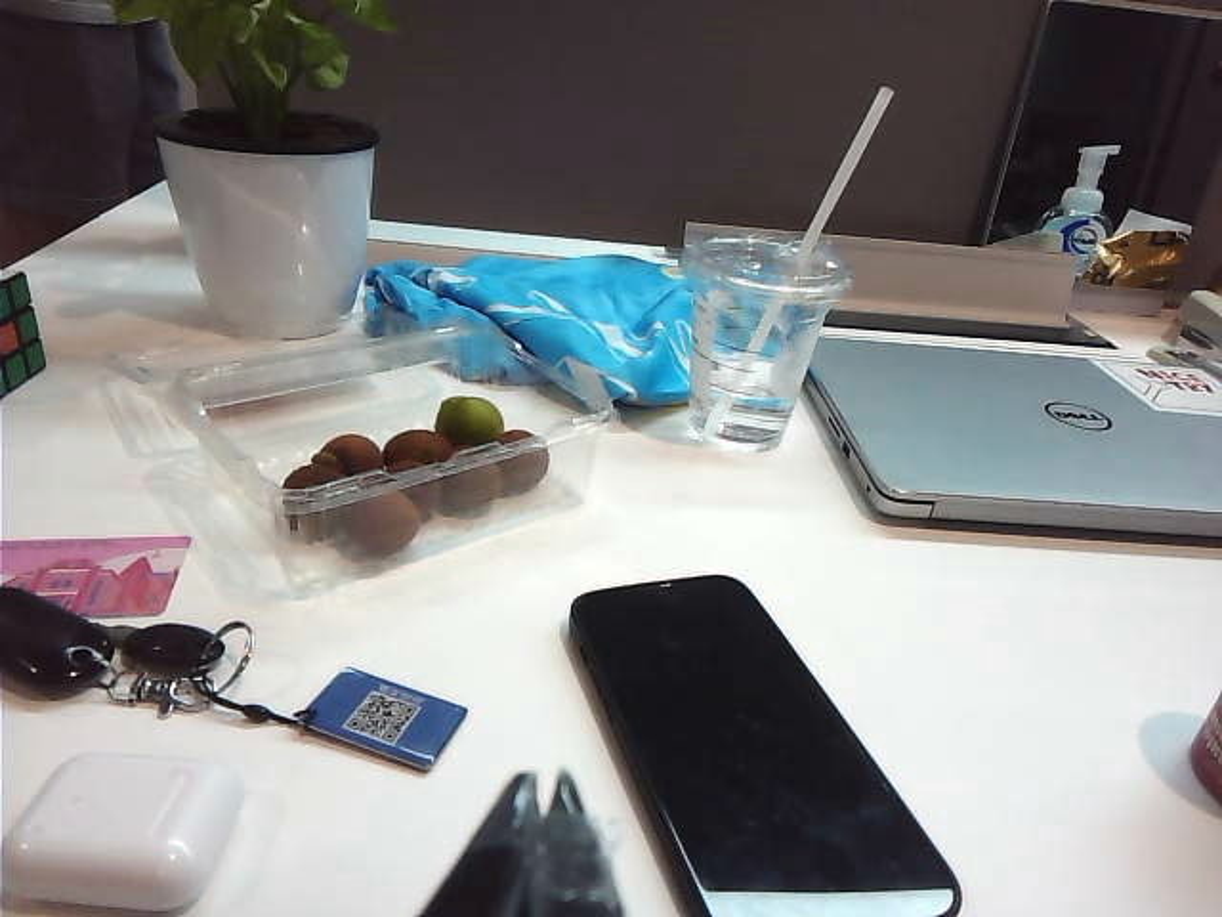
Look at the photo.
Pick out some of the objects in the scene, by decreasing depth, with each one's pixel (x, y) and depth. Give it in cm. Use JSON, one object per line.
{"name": "blue plastic bag", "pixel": [629, 319], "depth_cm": 62.4}
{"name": "potted plant", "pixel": [270, 197], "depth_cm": 52.3}
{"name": "gray Dell laptop", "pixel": [925, 430], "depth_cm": 51.5}
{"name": "Rubik's cube", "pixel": [21, 350], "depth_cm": 49.1}
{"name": "clear plastic container", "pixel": [260, 419], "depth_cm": 48.9}
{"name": "clear plastic cup", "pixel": [760, 314], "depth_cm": 46.9}
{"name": "brown fruit", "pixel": [422, 447], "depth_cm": 42.3}
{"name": "brown fruit", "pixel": [348, 453], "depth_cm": 41.2}
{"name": "brown fruit", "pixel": [527, 469], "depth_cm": 40.2}
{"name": "brown fruit", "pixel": [470, 491], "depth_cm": 38.4}
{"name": "brown fruit", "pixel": [424, 495], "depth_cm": 36.8}
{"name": "brown fruit", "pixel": [382, 524], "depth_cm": 36.2}
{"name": "pink card", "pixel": [119, 575], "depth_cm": 36.1}
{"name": "brown fruit", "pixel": [312, 526], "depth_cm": 34.3}
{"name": "black key fob", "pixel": [163, 650], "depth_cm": 31.7}
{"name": "black key fob", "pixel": [50, 650], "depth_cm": 30.5}
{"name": "blue QR code tag", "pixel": [398, 723], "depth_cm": 30.2}
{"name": "black smartphone", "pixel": [760, 795], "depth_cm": 28.4}
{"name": "white earbuds case", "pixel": [134, 831], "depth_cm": 23.8}

